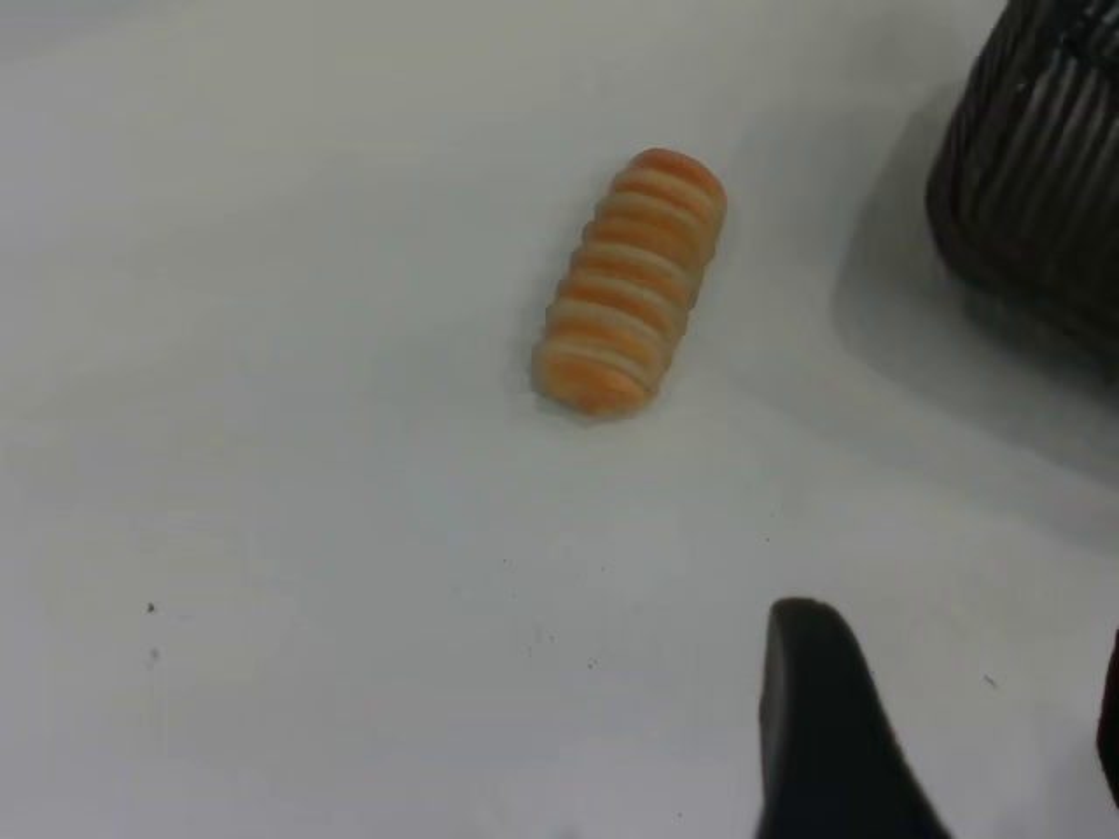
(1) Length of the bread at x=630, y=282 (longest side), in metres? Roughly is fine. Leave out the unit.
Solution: 0.14
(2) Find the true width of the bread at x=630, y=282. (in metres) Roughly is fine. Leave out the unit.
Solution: 0.06
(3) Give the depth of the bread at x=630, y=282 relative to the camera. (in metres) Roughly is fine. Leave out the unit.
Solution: 0.50
